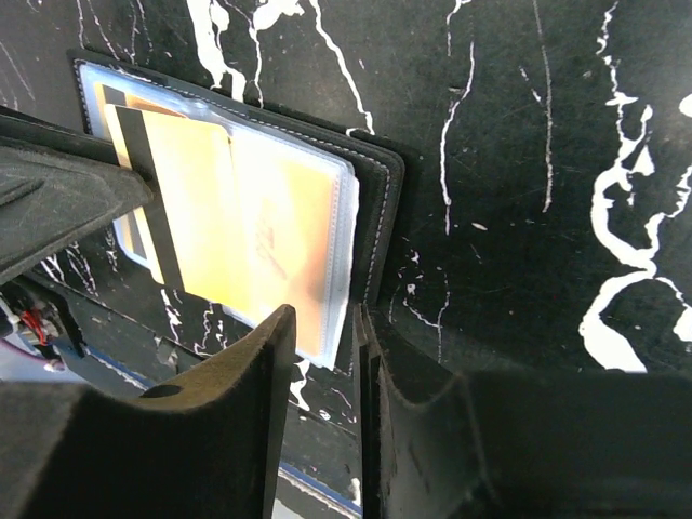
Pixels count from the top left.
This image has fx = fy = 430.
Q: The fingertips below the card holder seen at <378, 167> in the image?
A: yes
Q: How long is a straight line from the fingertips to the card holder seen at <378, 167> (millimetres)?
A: ~53 millimetres
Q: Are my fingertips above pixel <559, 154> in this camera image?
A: no
